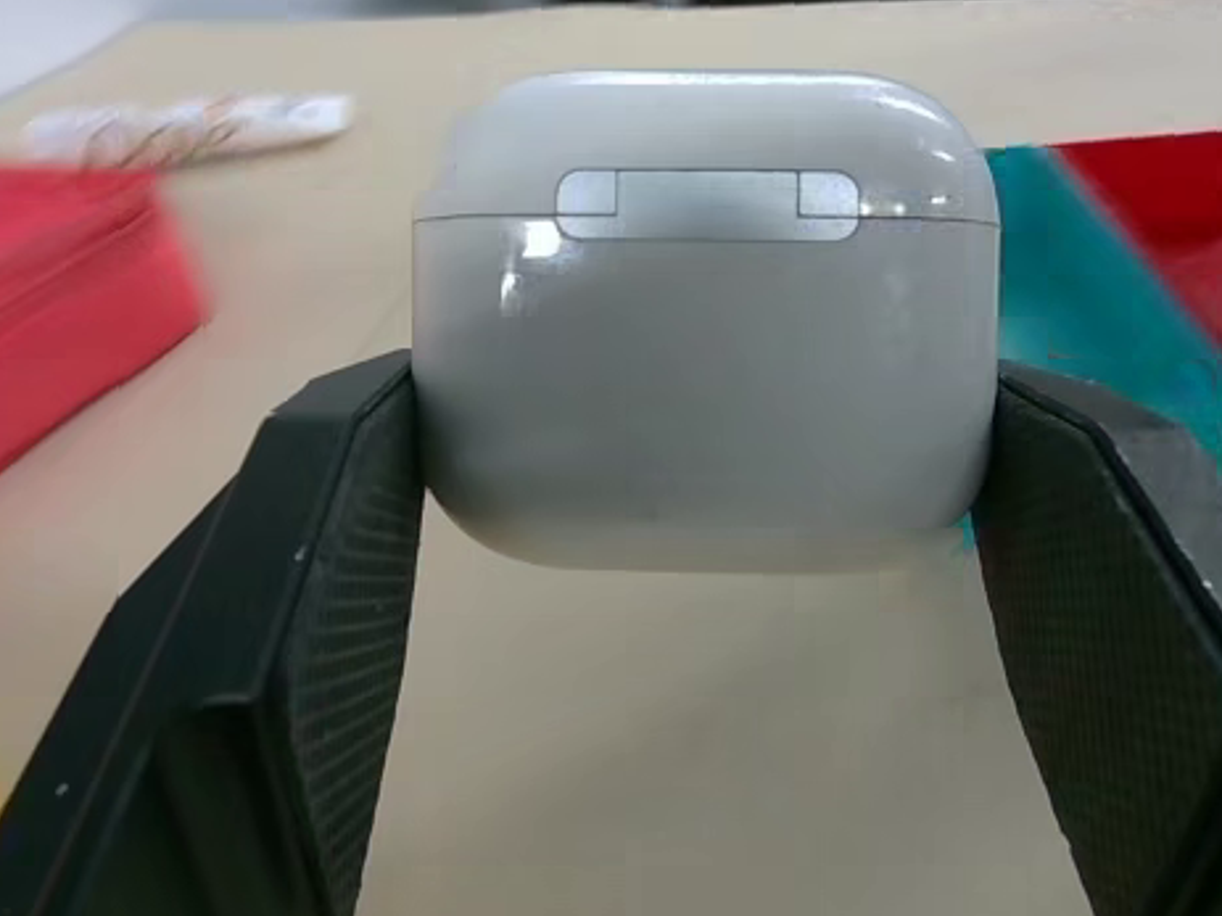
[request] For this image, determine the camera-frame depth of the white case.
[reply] 8.6 centimeters.
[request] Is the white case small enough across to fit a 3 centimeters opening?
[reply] Nope.
